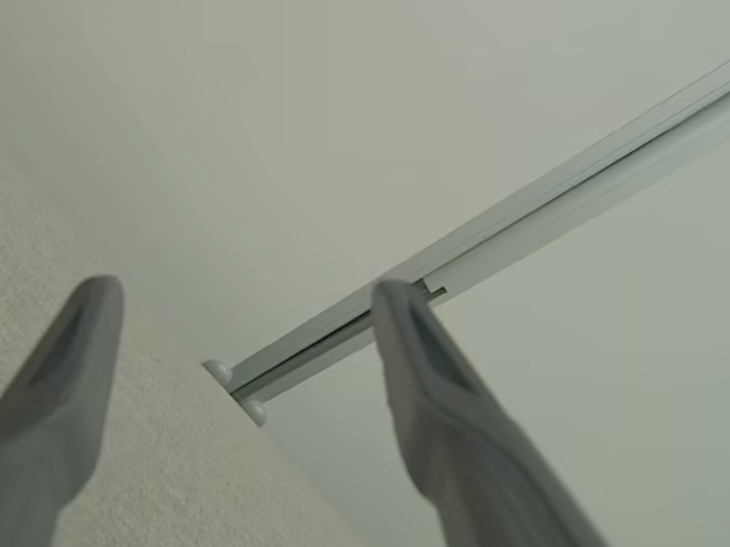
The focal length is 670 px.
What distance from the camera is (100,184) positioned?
67.1cm

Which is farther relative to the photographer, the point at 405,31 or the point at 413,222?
the point at 413,222

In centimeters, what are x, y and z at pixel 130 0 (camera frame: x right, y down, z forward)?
(-22.1, -26.0, 60.0)

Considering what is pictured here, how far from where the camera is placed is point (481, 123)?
0.68m

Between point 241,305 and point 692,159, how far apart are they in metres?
0.49

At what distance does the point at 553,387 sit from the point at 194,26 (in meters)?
0.57

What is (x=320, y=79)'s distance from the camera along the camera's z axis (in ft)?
2.13

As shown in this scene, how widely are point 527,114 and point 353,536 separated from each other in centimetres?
42.9

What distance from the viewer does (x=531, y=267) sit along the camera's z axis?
756 millimetres

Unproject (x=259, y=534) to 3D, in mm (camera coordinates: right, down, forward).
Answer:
(-62, 155, 393)

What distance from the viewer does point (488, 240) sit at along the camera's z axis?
743 millimetres

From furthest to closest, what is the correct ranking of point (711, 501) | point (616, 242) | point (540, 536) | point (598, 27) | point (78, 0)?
point (711, 501), point (616, 242), point (598, 27), point (78, 0), point (540, 536)

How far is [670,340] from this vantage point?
0.81 meters

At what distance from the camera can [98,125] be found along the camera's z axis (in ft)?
2.12

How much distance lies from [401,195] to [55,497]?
2.120 feet

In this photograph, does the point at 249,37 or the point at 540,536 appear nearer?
the point at 540,536

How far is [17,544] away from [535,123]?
67.9 cm

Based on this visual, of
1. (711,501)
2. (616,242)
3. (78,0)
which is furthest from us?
(711,501)

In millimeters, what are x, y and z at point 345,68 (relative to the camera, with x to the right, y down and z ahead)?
(-19, -199, 647)

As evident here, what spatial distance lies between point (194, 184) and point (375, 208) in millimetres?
193

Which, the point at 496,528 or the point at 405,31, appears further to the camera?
the point at 405,31

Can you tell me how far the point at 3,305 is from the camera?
0.30 m

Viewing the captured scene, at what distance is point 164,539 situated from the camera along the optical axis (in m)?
0.31
